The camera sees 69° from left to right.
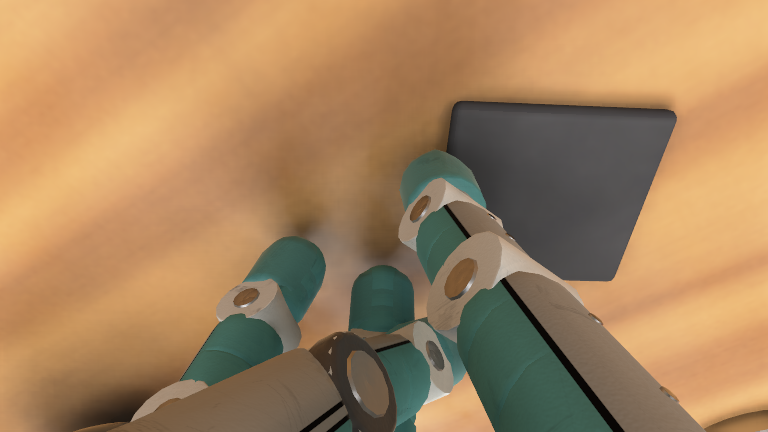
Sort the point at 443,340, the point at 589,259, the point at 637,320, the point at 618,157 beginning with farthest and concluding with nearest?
1. the point at 637,320
2. the point at 589,259
3. the point at 618,157
4. the point at 443,340

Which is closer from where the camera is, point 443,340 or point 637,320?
point 443,340

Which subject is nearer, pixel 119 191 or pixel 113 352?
pixel 119 191

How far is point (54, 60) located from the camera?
133 mm

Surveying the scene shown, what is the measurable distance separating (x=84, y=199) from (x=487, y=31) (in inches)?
4.66

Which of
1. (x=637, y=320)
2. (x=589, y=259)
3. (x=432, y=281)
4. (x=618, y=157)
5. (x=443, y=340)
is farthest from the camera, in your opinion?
(x=637, y=320)

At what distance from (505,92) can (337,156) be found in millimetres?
47

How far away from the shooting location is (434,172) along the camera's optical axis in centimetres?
12.5

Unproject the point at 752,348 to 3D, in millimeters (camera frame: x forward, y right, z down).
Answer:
(200, 133, 48)

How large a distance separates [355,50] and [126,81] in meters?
0.06

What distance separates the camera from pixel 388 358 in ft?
0.32

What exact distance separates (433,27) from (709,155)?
0.280ft

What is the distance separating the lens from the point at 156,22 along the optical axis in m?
0.13

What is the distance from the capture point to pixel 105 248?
16.7cm

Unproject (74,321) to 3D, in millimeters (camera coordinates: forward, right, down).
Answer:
(185, -103, 35)

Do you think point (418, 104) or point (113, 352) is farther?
point (113, 352)

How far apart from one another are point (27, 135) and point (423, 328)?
0.11 meters

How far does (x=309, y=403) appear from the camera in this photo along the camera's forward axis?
0.228ft

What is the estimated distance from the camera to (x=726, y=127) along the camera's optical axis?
0.484ft

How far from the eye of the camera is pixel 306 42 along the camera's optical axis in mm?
132

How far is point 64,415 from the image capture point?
0.21 m

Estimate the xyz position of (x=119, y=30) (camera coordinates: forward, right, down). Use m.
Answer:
(0.129, -0.062, -0.043)

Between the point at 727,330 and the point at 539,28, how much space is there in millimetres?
134
